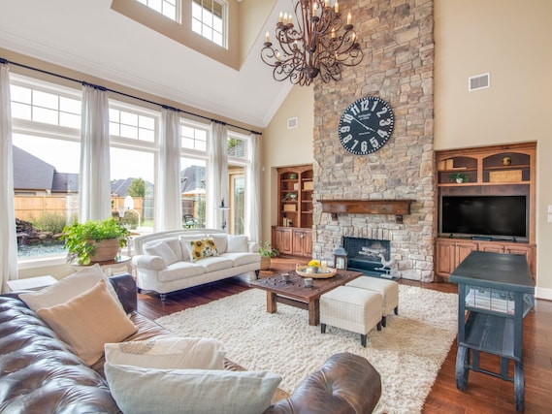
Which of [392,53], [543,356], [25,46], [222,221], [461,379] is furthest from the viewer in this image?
[222,221]

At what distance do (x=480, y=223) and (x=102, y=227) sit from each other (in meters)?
5.84

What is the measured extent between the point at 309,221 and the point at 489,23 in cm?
518

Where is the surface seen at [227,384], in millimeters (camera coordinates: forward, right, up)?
(966, -156, -571)

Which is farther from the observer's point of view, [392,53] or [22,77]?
[392,53]

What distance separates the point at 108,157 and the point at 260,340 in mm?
3765

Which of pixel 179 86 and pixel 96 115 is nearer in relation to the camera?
pixel 96 115

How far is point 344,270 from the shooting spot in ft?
13.7

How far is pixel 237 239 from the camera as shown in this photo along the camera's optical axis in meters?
5.54

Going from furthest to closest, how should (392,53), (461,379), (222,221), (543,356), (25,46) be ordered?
(222,221) → (392,53) → (25,46) → (543,356) → (461,379)

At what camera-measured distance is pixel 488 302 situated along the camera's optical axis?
215 centimetres

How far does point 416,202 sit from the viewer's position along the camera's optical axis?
5409 millimetres

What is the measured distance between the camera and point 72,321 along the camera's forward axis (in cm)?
177

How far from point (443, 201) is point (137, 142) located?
5660mm

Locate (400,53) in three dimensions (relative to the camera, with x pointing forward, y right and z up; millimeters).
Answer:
(5547, 2305, 2844)

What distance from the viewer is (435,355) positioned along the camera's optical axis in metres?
2.70

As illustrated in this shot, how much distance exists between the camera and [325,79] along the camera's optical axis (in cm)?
389

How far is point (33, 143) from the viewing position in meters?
4.33

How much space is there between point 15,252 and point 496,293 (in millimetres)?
5410

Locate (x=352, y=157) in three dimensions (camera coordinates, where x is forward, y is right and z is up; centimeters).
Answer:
(620, 159, 102)

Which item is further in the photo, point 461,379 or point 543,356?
point 543,356

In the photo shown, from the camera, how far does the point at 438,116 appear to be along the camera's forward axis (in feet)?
17.2

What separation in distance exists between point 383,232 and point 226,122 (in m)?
4.23
